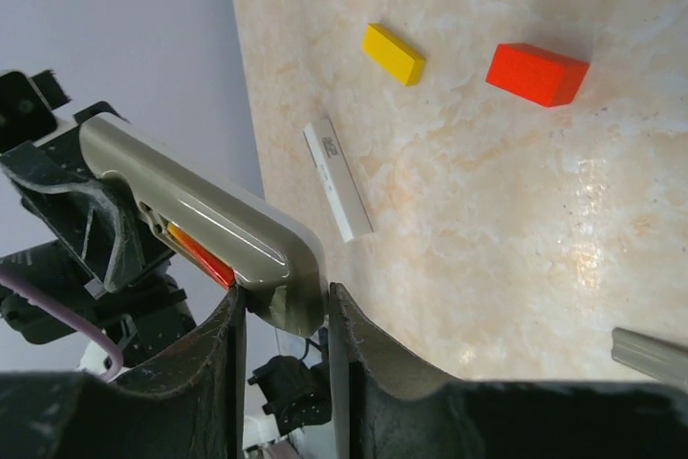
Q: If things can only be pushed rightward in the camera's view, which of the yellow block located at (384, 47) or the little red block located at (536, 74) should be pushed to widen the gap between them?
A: the little red block
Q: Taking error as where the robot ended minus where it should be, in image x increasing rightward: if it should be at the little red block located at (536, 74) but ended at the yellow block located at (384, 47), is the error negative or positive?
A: negative
